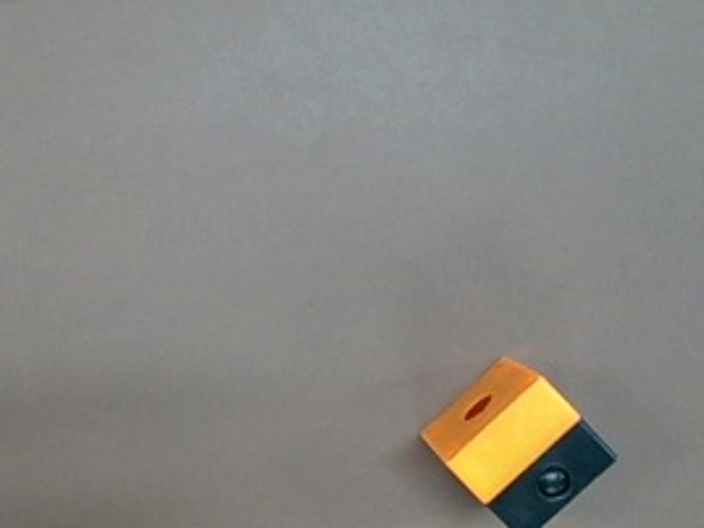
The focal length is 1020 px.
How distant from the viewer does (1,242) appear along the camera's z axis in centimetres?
59.9

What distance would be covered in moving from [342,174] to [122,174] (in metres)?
0.13

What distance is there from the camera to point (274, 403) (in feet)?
2.06

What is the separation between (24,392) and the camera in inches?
23.85

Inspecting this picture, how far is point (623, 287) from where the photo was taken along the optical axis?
0.65 metres

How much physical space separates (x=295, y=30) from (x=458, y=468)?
27.2 centimetres

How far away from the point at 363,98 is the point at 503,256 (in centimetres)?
12.7

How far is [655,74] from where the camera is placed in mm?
646

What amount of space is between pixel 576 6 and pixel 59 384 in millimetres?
383

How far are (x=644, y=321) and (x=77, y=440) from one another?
35.7 centimetres

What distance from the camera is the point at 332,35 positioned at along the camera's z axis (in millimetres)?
619

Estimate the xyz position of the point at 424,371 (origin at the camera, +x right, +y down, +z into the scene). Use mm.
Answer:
(42, 67, 639)

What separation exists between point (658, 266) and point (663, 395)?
0.262 feet

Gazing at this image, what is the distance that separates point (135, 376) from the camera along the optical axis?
2.016ft

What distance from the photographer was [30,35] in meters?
0.59

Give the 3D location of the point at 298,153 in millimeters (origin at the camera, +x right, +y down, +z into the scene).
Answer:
(-34, -66, 620)

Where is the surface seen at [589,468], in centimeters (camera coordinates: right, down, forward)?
(12.8, 11.4, 57.9)

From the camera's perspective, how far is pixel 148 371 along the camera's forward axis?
61.6 centimetres
